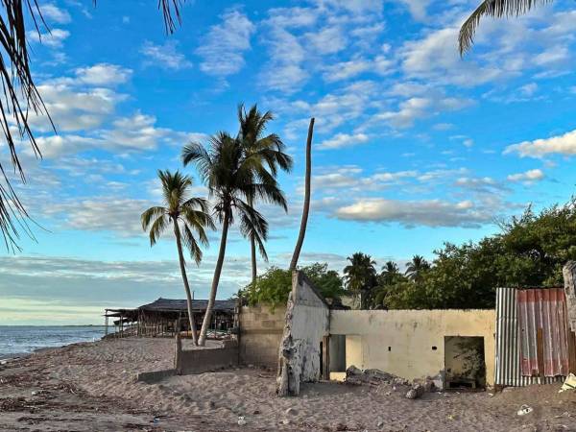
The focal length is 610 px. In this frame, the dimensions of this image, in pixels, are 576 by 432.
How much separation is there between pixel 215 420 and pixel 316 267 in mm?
11574

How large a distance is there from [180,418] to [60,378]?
8.35 m

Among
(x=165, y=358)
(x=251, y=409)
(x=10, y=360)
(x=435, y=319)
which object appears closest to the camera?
(x=251, y=409)

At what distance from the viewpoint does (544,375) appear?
14227 mm

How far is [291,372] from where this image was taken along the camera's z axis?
15.2 m

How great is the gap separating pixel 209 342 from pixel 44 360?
10902 mm

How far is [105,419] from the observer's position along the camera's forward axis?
1189cm

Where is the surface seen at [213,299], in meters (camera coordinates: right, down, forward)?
(-3.11, 3.47, 25.47)

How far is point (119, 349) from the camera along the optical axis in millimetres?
34156

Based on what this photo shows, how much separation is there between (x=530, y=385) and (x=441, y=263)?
6960 mm

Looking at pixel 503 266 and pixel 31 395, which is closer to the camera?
pixel 31 395

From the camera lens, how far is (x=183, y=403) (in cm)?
1417

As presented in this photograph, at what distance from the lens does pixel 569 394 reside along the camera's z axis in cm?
1313

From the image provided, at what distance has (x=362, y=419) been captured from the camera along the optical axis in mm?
12930

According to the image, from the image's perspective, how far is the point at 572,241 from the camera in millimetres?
18469

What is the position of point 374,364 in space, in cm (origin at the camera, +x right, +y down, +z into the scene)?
(249, 426, 1748)

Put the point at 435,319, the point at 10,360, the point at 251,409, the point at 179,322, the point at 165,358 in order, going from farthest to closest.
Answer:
the point at 179,322
the point at 10,360
the point at 165,358
the point at 435,319
the point at 251,409

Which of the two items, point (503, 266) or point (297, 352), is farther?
point (503, 266)

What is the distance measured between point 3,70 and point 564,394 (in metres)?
13.9

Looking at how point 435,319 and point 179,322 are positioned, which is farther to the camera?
point 179,322

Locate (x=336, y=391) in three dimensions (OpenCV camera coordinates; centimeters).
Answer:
(124, 450, 1564)

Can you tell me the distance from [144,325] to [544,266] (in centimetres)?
3473

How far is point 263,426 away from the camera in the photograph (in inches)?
478
